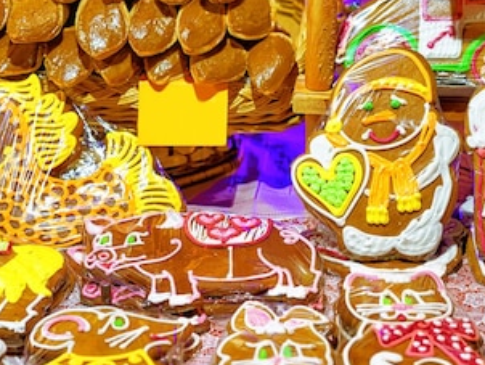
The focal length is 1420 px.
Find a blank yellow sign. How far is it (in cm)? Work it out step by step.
Pixel: (182, 114)
Edges: (138, 114), (227, 113)
Size in the image = √((227 - 138)² + (114 - 113)²) = 89 px
Actual size ≈ 7.0 cm
Depth = focal length · actual size / size in the image = 1420 · 7.0 / 89 = 111.7 cm
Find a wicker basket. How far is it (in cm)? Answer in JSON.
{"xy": [126, 98], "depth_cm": 113.2}
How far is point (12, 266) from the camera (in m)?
1.022
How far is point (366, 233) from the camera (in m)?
1.061
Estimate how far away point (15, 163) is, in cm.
109.0
